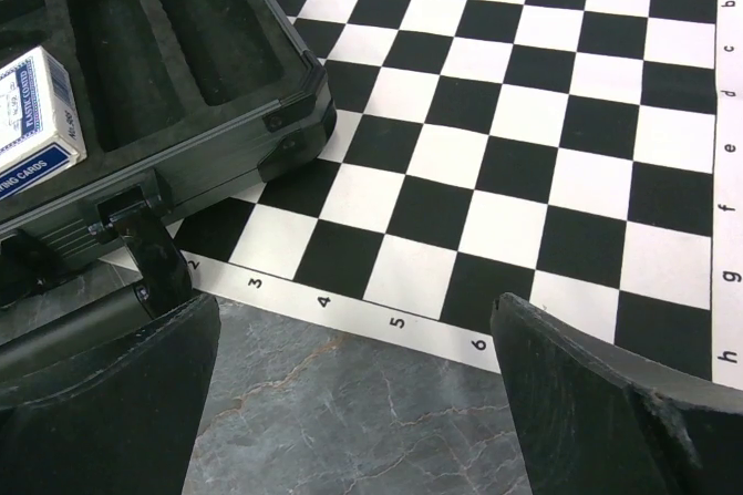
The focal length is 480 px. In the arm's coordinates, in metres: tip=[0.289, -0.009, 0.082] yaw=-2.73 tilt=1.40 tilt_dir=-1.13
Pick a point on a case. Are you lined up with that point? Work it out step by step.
Case: pixel (207, 112)
Spot straight below the gripper: (378, 366)
Gap right in the image ~ -0.071 m
Gap up in the image ~ 0.103 m
Image right, in the arm's axes = (cos(yaw), sin(yaw)) = (cos(-2.73), sin(-2.73)) = (-0.916, -0.400)
Image up, in the arm's axes = (-sin(yaw), cos(yaw)) = (0.400, -0.916)
Move = gap right * image right + gap up * image up = -0.071 * (-0.916, -0.400) + 0.103 * (0.400, -0.916) = (0.106, -0.066) m
New position = tip + move = (0.289, -0.009) + (0.106, -0.066) = (0.395, -0.075) m
Length of the move = sqrt(0.106**2 + (-0.066)**2) = 0.125 m
Lined up (within 0.02 m)? 0.125 >= 0.02, so no
